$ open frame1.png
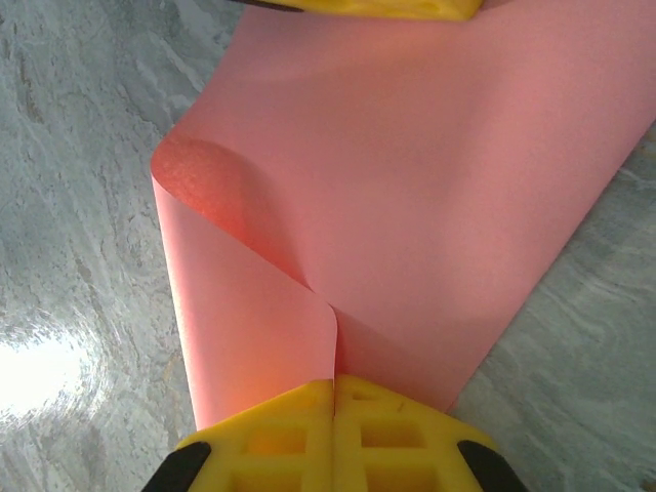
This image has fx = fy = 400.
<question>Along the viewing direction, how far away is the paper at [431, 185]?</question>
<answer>It's roughly 8.6 centimetres from the lens.</answer>
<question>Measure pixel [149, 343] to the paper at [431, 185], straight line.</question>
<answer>Approximately 10.1 centimetres.</answer>
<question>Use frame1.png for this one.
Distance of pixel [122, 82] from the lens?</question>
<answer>Estimated at 13.3 centimetres.</answer>
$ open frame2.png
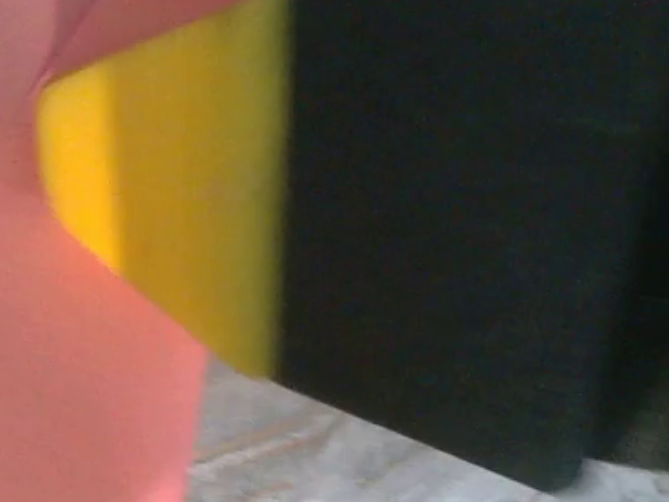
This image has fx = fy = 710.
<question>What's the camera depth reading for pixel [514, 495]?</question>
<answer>Roughly 18.4 centimetres from the viewpoint.</answer>
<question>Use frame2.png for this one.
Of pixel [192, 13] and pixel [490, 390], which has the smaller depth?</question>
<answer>That would be pixel [490, 390].</answer>
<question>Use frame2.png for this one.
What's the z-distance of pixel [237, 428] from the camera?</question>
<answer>Estimated at 11.6 centimetres.</answer>
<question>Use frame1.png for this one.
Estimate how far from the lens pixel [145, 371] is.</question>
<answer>Maybe 13.0 centimetres.</answer>
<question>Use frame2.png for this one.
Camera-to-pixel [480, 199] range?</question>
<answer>Estimated at 5.9 centimetres.</answer>
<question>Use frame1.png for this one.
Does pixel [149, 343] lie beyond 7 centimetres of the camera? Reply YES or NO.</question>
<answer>YES</answer>
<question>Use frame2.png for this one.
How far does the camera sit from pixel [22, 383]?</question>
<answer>The camera is 8.9 centimetres from pixel [22, 383].</answer>
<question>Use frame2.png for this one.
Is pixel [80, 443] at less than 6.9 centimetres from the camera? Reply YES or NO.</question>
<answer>NO</answer>
